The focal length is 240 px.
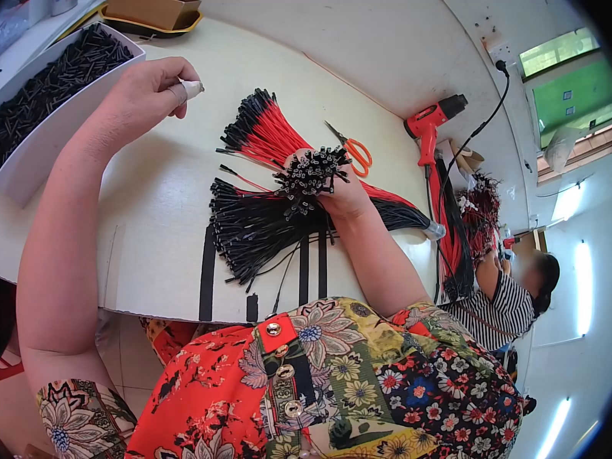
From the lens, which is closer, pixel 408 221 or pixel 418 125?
pixel 408 221

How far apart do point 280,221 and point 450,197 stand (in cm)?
64.0

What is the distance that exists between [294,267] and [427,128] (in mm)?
644

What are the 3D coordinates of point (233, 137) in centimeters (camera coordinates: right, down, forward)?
(-9.6, -12.4, 28.8)

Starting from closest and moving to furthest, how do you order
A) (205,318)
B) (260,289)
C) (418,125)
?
(205,318), (260,289), (418,125)

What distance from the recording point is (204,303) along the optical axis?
0.228m

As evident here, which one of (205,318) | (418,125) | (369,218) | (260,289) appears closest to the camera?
(205,318)

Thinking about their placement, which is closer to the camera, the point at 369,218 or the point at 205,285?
the point at 205,285

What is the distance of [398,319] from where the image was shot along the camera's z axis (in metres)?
0.280

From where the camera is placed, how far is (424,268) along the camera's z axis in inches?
21.03

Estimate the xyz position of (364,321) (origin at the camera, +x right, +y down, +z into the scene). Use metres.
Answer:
(0.058, 0.089, 0.211)

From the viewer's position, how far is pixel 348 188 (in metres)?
0.270

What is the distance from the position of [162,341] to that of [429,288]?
61.5 centimetres

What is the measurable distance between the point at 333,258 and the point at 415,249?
276 millimetres

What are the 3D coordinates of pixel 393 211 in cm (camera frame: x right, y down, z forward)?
(16.8, -3.5, 43.0)

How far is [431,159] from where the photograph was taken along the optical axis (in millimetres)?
625

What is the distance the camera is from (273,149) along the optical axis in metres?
0.317

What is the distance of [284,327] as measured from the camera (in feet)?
0.706

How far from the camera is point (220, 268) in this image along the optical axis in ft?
0.816

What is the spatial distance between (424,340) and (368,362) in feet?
0.234

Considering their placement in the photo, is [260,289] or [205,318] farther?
[260,289]

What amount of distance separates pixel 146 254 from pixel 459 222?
78.7 centimetres

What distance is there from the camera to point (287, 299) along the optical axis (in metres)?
0.287
